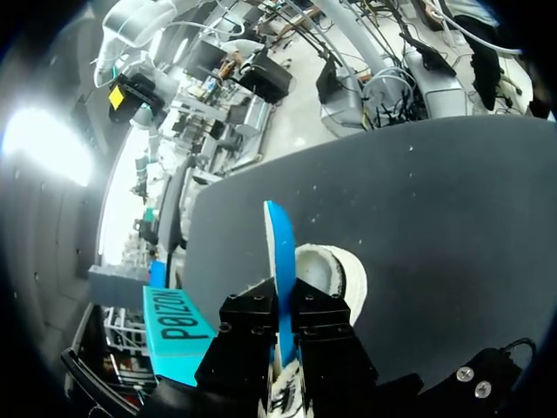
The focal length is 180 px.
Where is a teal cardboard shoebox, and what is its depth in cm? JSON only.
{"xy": [174, 327], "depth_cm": 29.0}
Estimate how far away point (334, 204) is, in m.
0.202
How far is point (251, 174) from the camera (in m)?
0.362
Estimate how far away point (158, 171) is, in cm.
409.0
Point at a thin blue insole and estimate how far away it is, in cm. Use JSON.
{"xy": [278, 252], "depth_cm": 9.7}
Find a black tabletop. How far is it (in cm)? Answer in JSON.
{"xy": [418, 201], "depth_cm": 13.3}
